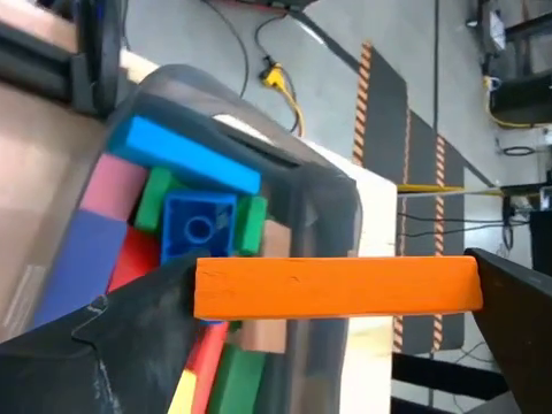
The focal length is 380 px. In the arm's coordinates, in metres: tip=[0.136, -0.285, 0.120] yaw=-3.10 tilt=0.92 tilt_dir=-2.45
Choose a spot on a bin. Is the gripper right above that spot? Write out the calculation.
Bin: at (322, 248)
Where the gripper would land: (344, 268)
Offset right in the image ≈ 0.126 m, after correcting for the viewing angle (in raw pixels, the point is left of the landing spot)
Offset up in the image ≈ 0.010 m
Image right, in the arm's axes = (cos(yaw), sin(yaw)) = (cos(-3.10), sin(-3.10)) = (-0.999, -0.042)
Image up, in the arm's axes = (-sin(yaw), cos(yaw)) = (0.042, -0.999)
Move = offset right * image right + offset up * image up = 0.126 * (-0.999, -0.042) + 0.010 * (0.042, -0.999) = (-0.125, -0.015) m
New position = tip + move = (0.136, -0.285) + (-0.125, -0.015) = (0.011, -0.300) m
Distance to move = sqrt((-0.125)^2 + (-0.015)^2) = 0.126 m
Lined up (within 0.02 m)? 0.126 >= 0.02, so no
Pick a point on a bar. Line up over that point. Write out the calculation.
Bar: at (337, 286)
Where the gripper would land: (344, 268)
Offset right in the image ≈ -0.017 m
Offset up in the image ≈ -0.003 m
Image right, in the arm's axes = (cos(yaw), sin(yaw)) = (cos(-3.10), sin(-3.10)) = (-0.999, -0.042)
Image up, in the arm's axes = (-sin(yaw), cos(yaw)) = (0.042, -0.999)
Move = offset right * image right + offset up * image up = -0.017 * (-0.999, -0.042) + (-0.003) * (0.042, -0.999) = (0.017, 0.004) m
New position = tip + move = (0.136, -0.285) + (0.017, 0.004) = (0.153, -0.281) m
Distance to move = sqrt(0.017^2 + 0.004^2) = 0.017 m
Lined up already (within 0.02 m)? 0.017 < 0.02, so yes
